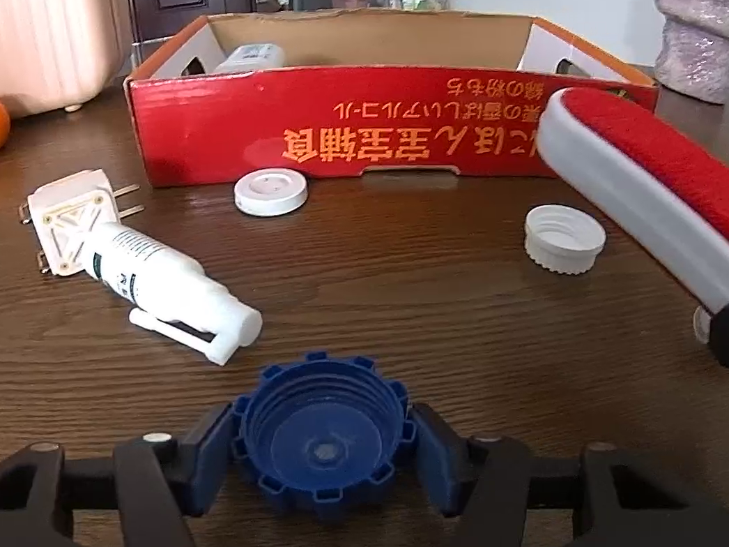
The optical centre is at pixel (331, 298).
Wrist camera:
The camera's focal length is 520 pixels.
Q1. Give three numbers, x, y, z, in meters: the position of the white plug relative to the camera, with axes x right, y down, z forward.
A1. (-0.122, -0.032, 0.229)

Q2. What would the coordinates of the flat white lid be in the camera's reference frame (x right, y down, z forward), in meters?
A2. (-0.029, -0.052, 0.280)

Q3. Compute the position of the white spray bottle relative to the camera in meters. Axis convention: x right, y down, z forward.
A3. (-0.061, 0.000, 0.197)

